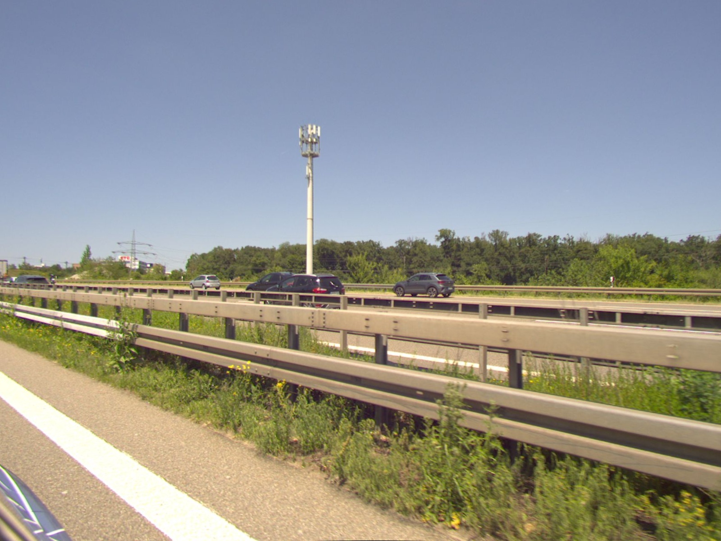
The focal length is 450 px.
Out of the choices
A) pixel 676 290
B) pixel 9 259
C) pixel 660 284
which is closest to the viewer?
pixel 676 290

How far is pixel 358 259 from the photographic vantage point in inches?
1730

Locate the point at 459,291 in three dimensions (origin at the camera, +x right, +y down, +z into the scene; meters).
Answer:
(5.89, 1.23, 26.37)

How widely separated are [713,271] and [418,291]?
666 inches

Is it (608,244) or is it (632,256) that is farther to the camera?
(608,244)

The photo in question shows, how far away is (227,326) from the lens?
9.02 m

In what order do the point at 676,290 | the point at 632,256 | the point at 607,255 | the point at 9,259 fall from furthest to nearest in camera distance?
the point at 9,259 → the point at 607,255 → the point at 632,256 → the point at 676,290

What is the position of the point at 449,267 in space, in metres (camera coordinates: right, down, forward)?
(7.31, -0.28, 36.31)

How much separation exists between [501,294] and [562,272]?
244 inches

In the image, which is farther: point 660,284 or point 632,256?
point 632,256

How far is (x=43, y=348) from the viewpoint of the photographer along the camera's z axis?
367 inches

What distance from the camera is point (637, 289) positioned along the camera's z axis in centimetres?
2300

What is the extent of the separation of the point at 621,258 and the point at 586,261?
343 cm

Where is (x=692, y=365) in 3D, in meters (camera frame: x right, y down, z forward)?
(1.78, 0.50, 2.34)

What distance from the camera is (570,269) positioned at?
31.6 meters

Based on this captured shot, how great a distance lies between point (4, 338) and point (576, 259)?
31.1 m

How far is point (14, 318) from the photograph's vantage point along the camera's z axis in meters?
12.7

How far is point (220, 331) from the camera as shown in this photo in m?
9.72

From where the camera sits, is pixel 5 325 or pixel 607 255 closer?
pixel 5 325

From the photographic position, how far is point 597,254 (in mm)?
31422

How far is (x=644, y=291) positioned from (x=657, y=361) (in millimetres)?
24172

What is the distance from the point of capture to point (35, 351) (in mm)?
8982

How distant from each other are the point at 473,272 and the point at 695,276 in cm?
1405
